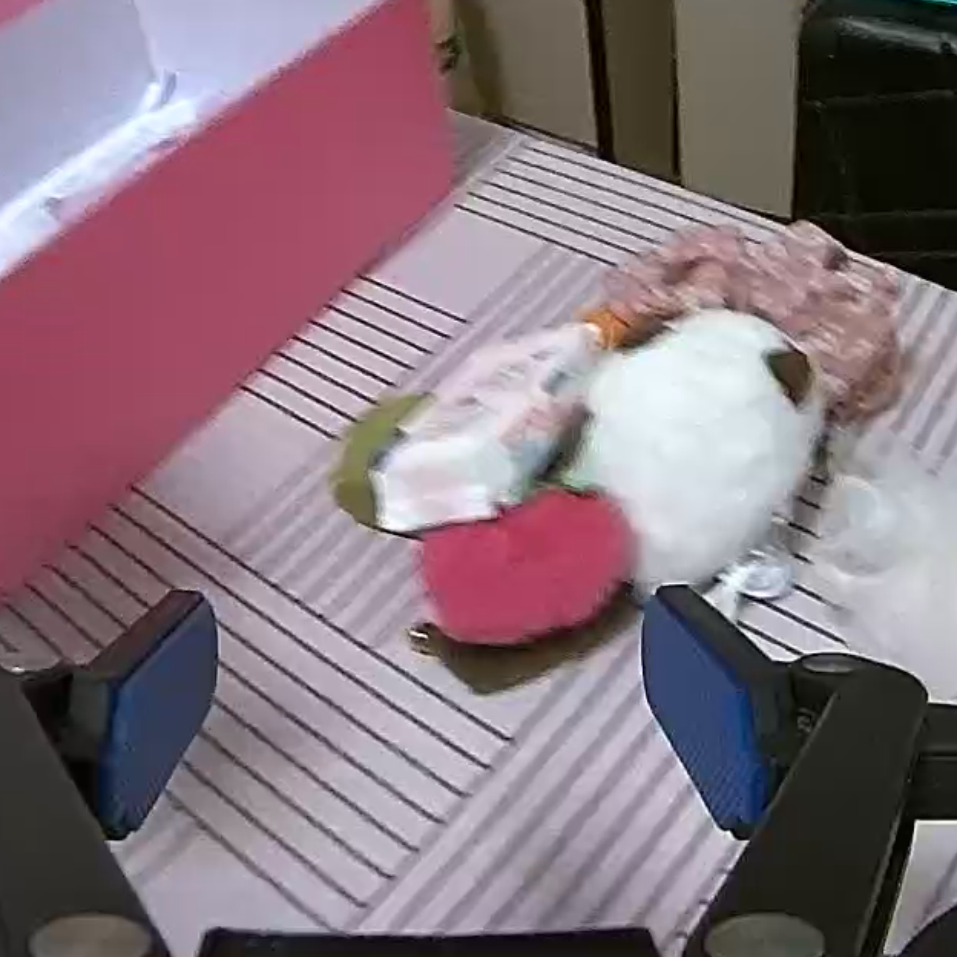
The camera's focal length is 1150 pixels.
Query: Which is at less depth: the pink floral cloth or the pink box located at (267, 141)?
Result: The pink floral cloth.
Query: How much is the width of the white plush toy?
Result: 6.8 centimeters.
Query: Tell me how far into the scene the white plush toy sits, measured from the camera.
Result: 31.2 centimeters.
